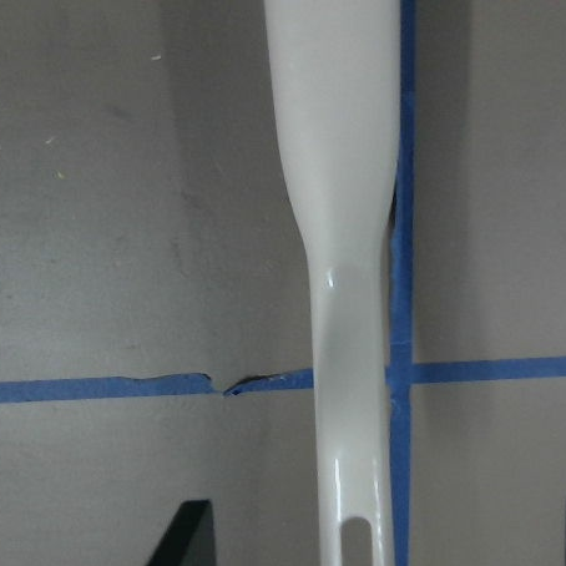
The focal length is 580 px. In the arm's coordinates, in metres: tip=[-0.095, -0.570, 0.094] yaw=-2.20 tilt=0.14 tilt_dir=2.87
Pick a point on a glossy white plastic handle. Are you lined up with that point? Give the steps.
Glossy white plastic handle: pixel (333, 49)
Where the gripper would land: (374, 453)
Gap right in the image ~ -0.009 m
Gap up in the image ~ 0.126 m
Image right, in the arm's axes = (cos(yaw), sin(yaw)) = (cos(-2.20), sin(-2.20)) = (-0.589, -0.808)
Image up, in the arm's axes = (-sin(yaw), cos(yaw)) = (0.808, -0.589)
Move = gap right * image right + gap up * image up = -0.009 * (-0.589, -0.808) + 0.126 * (0.808, -0.589) = (0.107, -0.067) m
New position = tip + move = (-0.095, -0.570) + (0.107, -0.067) = (0.012, -0.637) m
Length of the move = sqrt(0.107**2 + (-0.067)**2) = 0.126 m
Lined up (within 0.02 m)? 0.126 >= 0.02, so no
